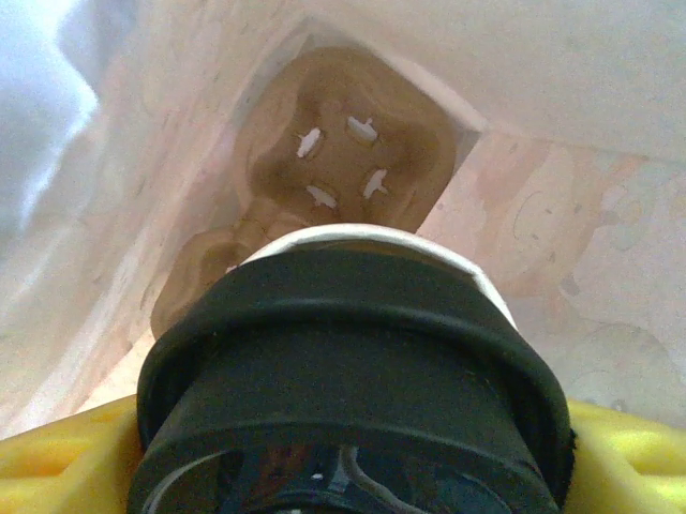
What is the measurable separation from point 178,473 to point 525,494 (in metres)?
0.047

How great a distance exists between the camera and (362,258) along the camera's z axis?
0.250 feet

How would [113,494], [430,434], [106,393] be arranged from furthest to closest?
[106,393] > [113,494] > [430,434]

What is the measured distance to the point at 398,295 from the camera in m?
0.066

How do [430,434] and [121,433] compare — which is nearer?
[430,434]

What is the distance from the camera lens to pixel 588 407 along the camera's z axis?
0.081 meters

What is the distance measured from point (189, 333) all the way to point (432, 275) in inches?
1.67

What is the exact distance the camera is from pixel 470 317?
6.7 cm

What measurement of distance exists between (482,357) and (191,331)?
1.86 inches

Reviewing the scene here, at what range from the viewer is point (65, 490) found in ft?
0.197

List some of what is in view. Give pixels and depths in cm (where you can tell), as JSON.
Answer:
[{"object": "coffee cup", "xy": [354, 365], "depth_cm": 5.8}, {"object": "brown cup carrier", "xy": [343, 161]}, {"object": "paper bag", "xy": [579, 129]}]

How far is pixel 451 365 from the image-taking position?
2.49 inches

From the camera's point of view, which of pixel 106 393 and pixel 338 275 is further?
pixel 106 393

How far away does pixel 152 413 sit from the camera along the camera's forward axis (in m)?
0.077

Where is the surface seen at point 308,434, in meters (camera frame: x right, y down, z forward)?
(-0.004, 0.022, 0.052)

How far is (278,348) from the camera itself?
0.063m

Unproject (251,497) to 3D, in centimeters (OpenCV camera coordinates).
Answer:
(-1.4, 3.9, 6.8)

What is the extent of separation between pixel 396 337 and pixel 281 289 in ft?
0.064
